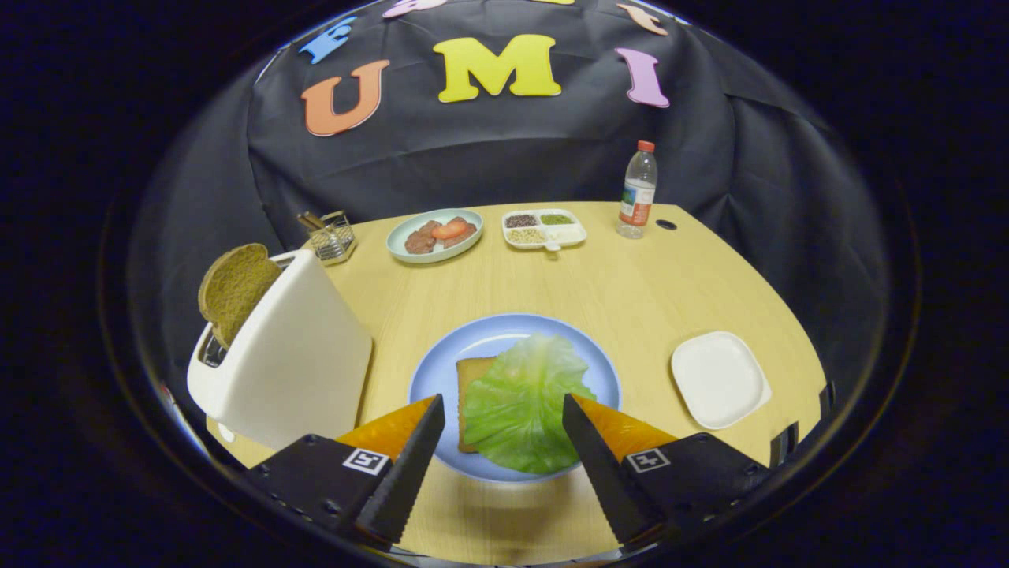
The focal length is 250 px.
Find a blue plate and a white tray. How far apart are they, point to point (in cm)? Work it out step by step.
Blue plate: at (485, 338), depth ≈ 28.8 cm
White tray: at (565, 235), depth ≈ 47.4 cm
Difference in the image plane ≈ 22.9 cm
Depth difference = 47.4 - 28.8 = 18.6 cm
Total distance = √(difference in the image plane² + depth difference²) = √(22.9² + 18.6²) = 29.5 cm
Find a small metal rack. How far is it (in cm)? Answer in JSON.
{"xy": [334, 243], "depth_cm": 42.9}
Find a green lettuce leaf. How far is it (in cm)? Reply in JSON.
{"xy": [513, 407], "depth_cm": 20.3}
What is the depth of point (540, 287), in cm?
37.8
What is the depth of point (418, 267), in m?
0.436
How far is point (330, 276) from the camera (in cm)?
42.8
